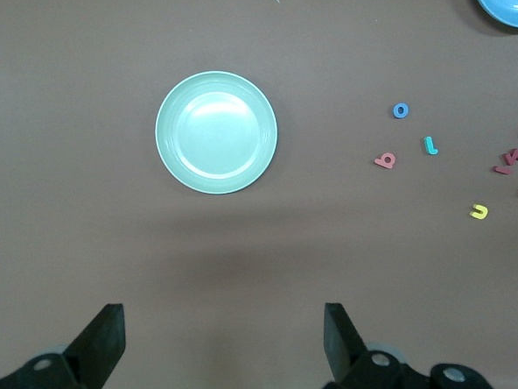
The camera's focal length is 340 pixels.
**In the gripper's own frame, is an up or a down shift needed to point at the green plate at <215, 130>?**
Up.

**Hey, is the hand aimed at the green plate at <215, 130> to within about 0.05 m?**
No.

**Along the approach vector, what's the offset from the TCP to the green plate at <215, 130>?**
418 mm.

